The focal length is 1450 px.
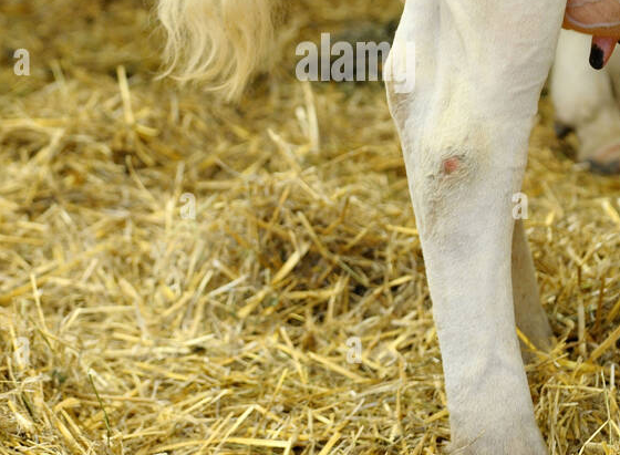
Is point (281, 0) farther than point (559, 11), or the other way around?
point (281, 0)

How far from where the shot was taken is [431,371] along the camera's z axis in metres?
2.75

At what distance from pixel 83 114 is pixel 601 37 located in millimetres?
1932

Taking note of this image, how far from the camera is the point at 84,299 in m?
3.17

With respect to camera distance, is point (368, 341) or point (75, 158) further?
point (75, 158)

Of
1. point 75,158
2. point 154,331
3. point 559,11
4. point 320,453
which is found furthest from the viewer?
point 75,158

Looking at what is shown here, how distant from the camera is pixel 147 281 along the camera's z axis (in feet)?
10.4

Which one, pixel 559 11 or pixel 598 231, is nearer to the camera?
pixel 559 11

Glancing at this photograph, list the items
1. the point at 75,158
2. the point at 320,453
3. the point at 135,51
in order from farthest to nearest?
the point at 135,51 → the point at 75,158 → the point at 320,453

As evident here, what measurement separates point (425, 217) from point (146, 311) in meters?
0.98

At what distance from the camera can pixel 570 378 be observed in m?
2.60

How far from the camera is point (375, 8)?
4971 millimetres

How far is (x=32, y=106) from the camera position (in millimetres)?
4141

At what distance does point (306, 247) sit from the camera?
3.07 m

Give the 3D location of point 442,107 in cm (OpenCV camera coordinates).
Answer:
(20, -18, 223)

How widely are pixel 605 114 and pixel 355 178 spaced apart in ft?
2.26

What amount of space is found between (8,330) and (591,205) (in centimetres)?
139

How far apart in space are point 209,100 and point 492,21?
207cm

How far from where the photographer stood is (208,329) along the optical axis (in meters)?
3.00

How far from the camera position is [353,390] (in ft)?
8.90

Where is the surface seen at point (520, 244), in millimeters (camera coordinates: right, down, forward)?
(379, 30, 2601)

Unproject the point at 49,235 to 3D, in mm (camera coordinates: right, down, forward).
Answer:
(-614, 17, 3448)

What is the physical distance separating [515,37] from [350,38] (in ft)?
8.37
